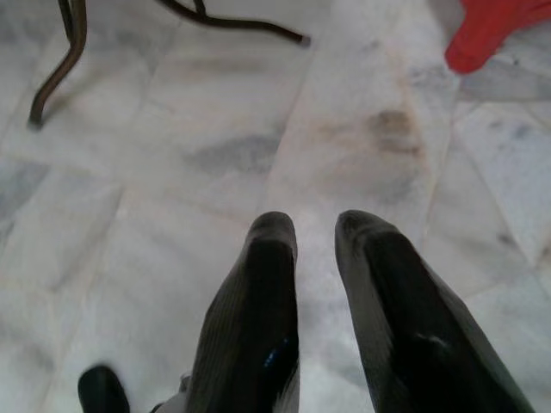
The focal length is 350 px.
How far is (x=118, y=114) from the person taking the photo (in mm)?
799

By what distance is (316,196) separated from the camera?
692 mm

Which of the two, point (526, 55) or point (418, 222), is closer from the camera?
point (418, 222)

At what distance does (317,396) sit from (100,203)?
1.860 ft

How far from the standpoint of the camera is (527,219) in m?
0.67

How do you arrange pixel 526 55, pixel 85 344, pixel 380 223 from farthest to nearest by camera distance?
pixel 526 55 > pixel 85 344 > pixel 380 223

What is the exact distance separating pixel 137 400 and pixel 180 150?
0.49 metres

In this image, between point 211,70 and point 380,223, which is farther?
point 211,70

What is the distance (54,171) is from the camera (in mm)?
764

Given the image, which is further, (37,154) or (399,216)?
(37,154)

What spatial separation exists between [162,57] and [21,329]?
2.136ft

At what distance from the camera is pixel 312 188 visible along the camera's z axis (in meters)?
0.70

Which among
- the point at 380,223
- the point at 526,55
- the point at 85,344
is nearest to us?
the point at 380,223

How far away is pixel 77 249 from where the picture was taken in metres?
0.70

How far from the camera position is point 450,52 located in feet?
2.44

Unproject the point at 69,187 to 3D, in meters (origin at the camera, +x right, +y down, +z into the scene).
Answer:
(-0.449, -0.034, 0.748)

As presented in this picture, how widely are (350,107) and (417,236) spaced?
0.29 m

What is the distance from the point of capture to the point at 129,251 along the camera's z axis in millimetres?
694

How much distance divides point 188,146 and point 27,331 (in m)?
0.48

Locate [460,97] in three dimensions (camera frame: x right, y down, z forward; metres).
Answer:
(0.386, -0.223, 0.737)

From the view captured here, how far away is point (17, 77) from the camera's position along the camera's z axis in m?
0.84

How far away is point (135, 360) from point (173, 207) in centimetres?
29.4

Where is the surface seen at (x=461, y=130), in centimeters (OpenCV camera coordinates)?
(37.7, -15.0, 71.7)
